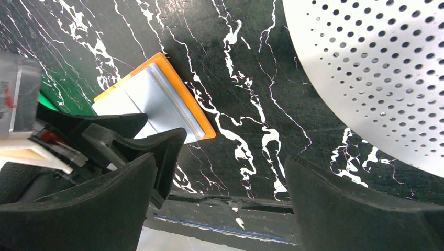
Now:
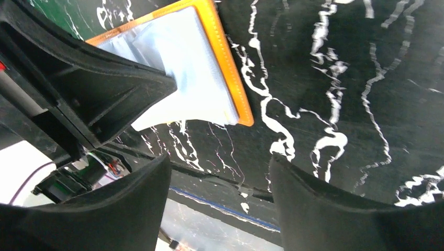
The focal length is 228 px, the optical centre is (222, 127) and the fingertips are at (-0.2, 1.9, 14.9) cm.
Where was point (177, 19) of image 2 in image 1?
[147, 72]
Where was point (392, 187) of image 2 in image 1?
[325, 164]
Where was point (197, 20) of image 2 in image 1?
[159, 70]
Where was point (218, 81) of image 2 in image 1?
[184, 110]
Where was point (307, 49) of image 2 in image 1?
[227, 75]
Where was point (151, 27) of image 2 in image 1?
[133, 81]
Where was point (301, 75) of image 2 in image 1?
[230, 92]
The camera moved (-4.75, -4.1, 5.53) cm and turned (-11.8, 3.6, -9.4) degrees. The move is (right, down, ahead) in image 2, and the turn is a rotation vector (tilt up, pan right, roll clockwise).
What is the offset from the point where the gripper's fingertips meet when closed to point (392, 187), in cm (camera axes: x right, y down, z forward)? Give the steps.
Same point in image 1: (325, 164)
Lens distortion: small
With the camera's turn undone = (325, 164) rotated by (11.8, -3.6, 9.4) degrees = (303, 131)
Parallax in x = 303 − 392 = -89 px
Pixels from centre = 303 − 222 = 81 px
Depth = (focal length × move right − pixels from centre × move ahead) ÷ parallax = (228 × (-4.75) − 81 × 5.53) ÷ (-89) = (-1083 − 447.93) ÷ (-89) = -1530.93 ÷ (-89) = 17.2 cm
Right of the camera ≈ 13.1 cm
Down from the camera ≈ 4.6 cm
Offset = (right, down, depth) − fingertips = (13.1, 4.6, 17.2) − (-0.2, 1.9, 14.9) = (13.3, 2.7, 2.3) cm
Between the fingers? no
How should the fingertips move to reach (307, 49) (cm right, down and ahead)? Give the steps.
Same point in image 1: (227, 75)
Lens distortion: small
With the camera's turn undone = (227, 75) rotated by (11.8, -3.6, 9.4) degrees = (226, 23)
Parallax in x = 226 − 307 = -81 px
Pixels from centre = 226 − 222 = 4 px
Depth = (focal length × move right − pixels from centre × move ahead) ÷ parallax = (228 × (-4.75) − 4 × 5.53) ÷ (-81) = (-1083 − 22.12) ÷ (-81) = -1105.12 ÷ (-81) = 13.6 cm
Right of the camera = (x − centre x) × depth ÷ focal length = (307 − 222) × 13.6 ÷ 228 = 5.1 cm
Down from the camera = (y − centre y) × depth ÷ focal length = (49 − 127) × 13.6 ÷ 228 = -4.7 cm
Offset = (right, down, depth) − fingertips = (5.1, -4.7, 13.6) − (-0.2, 1.9, 14.9) = (5.3, -6.6, -1.3) cm
Between the fingers? no
